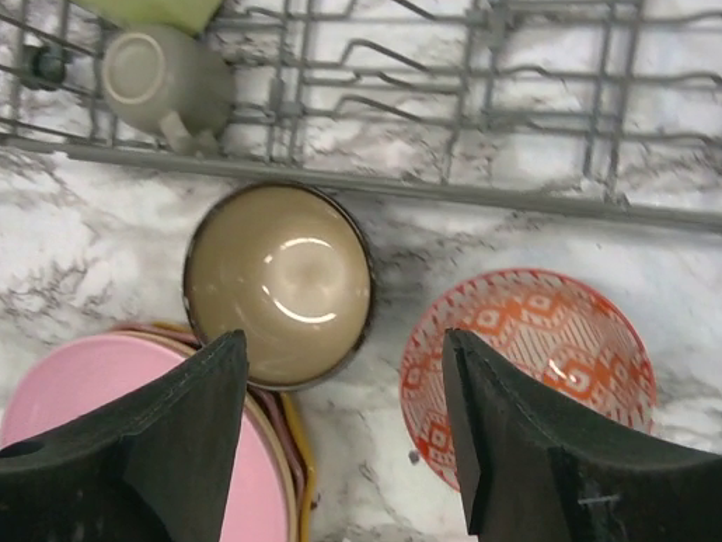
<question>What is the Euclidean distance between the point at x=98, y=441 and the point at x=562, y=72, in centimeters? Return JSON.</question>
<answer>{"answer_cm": 29}</answer>
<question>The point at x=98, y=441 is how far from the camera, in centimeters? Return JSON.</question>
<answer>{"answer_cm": 8}</answer>
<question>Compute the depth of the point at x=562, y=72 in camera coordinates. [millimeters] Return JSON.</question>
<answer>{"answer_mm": 293}</answer>
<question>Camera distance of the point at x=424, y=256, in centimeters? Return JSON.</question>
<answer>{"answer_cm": 33}</answer>
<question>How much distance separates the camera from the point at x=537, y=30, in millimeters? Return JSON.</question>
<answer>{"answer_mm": 300}</answer>
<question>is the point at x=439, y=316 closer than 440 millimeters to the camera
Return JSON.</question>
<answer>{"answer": true}</answer>
